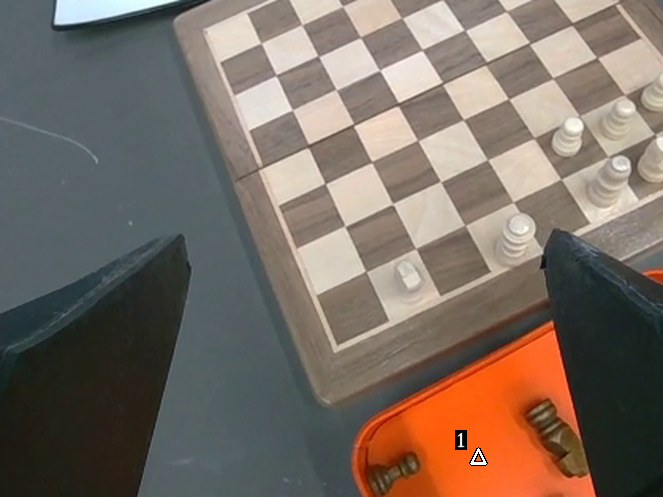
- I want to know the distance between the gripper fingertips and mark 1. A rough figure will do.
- Roughly 221 mm
